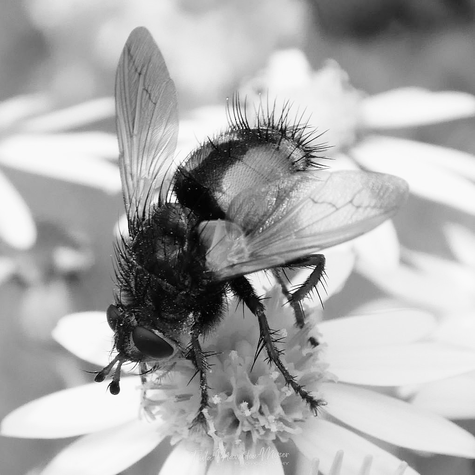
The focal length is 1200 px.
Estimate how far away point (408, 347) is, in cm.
5.6
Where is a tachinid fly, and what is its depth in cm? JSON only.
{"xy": [218, 221], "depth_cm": 4.9}
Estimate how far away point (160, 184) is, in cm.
5.7
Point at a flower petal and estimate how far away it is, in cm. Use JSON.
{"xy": [377, 328], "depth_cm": 5.8}
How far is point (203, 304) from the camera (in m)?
0.051
